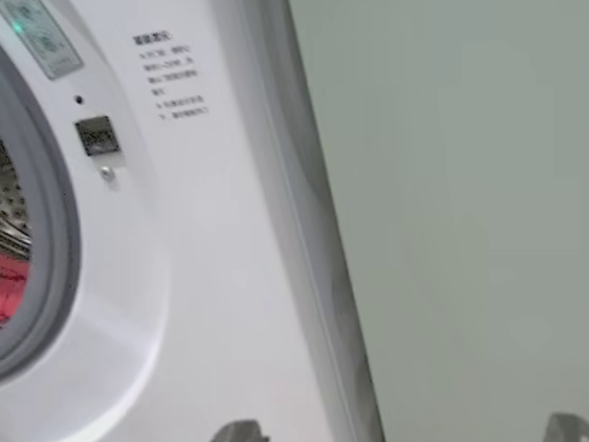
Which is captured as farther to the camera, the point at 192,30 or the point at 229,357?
the point at 229,357

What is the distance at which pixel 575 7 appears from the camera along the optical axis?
374mm

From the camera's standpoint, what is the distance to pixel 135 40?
0.41 metres

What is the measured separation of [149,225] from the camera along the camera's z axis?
480 mm

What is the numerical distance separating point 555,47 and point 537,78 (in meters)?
0.02

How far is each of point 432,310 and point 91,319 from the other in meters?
0.25

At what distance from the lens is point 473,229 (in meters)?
0.43

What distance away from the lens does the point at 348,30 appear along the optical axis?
1.307 feet

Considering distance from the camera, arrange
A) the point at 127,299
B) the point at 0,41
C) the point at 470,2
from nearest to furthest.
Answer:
the point at 470,2, the point at 0,41, the point at 127,299

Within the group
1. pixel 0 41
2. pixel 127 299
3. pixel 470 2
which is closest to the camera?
pixel 470 2

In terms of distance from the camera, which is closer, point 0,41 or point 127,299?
point 0,41

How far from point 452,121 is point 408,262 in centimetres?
9.5

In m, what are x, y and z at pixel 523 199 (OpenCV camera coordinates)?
(0.140, -0.013, 0.420)

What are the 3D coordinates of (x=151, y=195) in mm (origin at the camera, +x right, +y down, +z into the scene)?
(-90, -14, 469)

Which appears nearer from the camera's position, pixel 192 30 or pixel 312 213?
pixel 192 30

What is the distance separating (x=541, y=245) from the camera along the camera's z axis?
1.406 ft

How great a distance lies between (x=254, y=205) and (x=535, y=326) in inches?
8.00

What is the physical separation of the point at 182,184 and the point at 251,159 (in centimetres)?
4.6

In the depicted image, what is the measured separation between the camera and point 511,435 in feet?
1.61

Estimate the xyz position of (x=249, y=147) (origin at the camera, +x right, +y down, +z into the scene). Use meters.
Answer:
(-0.025, -0.041, 0.430)

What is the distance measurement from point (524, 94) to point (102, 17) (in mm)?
236

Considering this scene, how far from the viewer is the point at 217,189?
44.2 centimetres

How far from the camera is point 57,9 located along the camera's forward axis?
43.0cm
